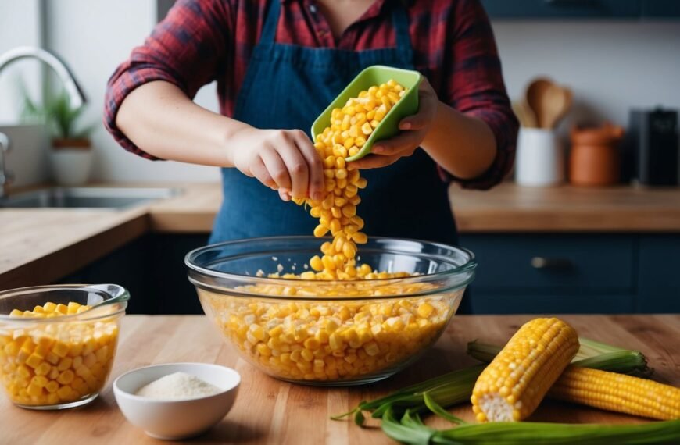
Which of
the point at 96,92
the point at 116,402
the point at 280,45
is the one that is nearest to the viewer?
the point at 116,402

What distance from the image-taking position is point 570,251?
7.82ft

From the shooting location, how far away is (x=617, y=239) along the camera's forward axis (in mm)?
2383

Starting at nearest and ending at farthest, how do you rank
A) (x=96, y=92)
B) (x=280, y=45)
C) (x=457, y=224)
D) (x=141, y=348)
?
(x=141, y=348) < (x=280, y=45) < (x=457, y=224) < (x=96, y=92)

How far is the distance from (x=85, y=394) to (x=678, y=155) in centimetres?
251

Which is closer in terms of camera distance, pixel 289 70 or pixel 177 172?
pixel 289 70

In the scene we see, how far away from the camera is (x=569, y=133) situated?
313cm

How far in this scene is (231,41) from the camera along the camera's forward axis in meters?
1.70

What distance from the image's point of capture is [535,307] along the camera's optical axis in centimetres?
241

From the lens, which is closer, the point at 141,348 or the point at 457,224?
the point at 141,348

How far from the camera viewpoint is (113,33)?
304 cm

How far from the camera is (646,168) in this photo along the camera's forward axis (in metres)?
2.94

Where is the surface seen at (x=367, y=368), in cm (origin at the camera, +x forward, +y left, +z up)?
(102, -3, -18)

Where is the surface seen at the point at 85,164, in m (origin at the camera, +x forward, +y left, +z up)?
(3.00, 0.93, 0.21)

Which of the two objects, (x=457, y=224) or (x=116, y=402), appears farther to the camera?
(x=457, y=224)

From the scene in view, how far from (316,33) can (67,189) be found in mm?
1490

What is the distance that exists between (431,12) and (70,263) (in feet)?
3.04

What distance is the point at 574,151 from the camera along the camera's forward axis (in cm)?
303

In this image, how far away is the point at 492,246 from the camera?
7.77 ft

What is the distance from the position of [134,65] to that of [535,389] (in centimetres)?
98

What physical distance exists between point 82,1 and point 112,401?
2382 millimetres

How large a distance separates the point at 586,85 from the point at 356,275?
226cm

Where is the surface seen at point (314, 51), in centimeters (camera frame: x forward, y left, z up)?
(169, 5, 35)
